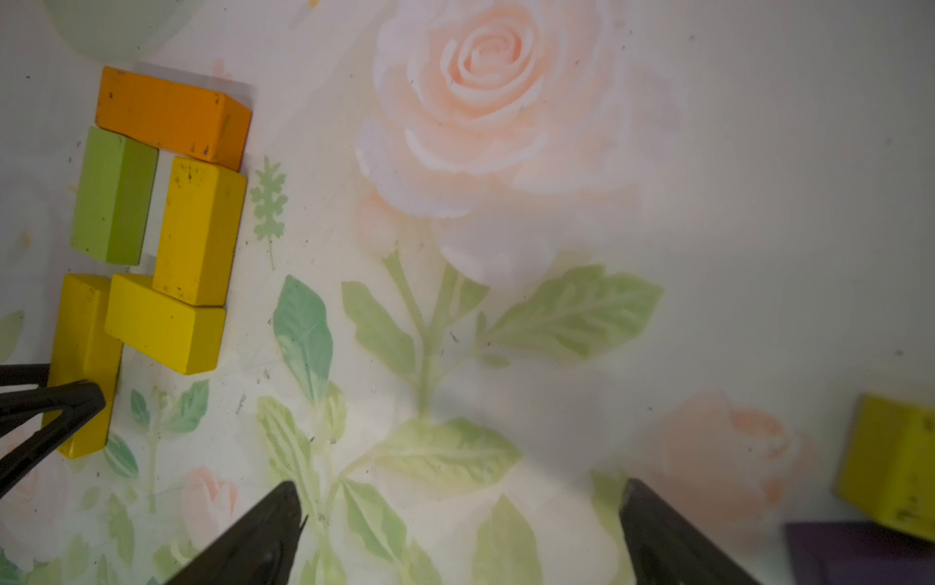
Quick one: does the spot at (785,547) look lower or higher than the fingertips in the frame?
lower
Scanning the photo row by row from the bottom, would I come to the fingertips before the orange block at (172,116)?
yes
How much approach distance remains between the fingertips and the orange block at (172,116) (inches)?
4.2
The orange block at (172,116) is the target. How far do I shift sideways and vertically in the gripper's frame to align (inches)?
left 5.2 and up 3.6
